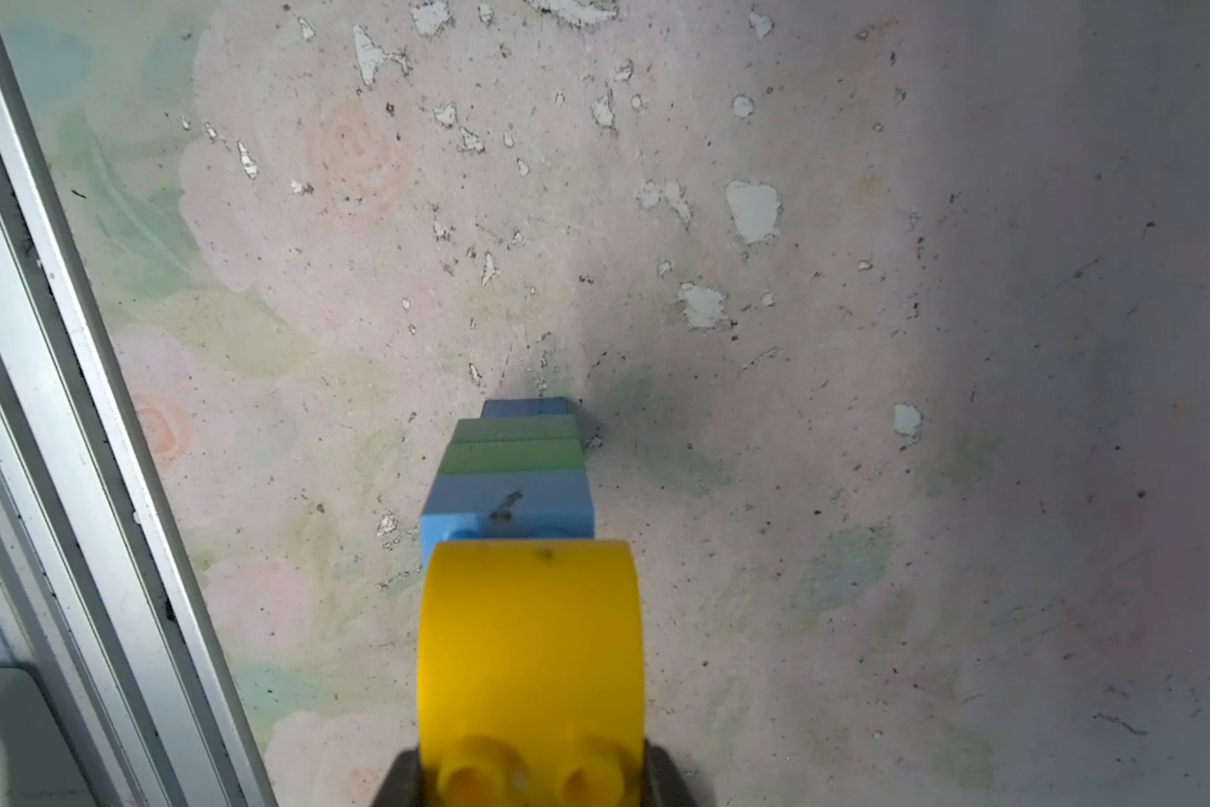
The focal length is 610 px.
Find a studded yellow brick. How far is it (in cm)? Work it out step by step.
Location: (530, 609)
Endpoints: (419, 732), (643, 732)
Span in the image = 643 − 419 = 224 px
True span ≈ 3.1 cm
Distance = focal length × true span ÷ span in the image = 610 × 3.1 ÷ 224 = 8.4 cm
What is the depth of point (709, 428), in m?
0.25
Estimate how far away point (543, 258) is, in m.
0.23
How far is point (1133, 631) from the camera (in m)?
0.28
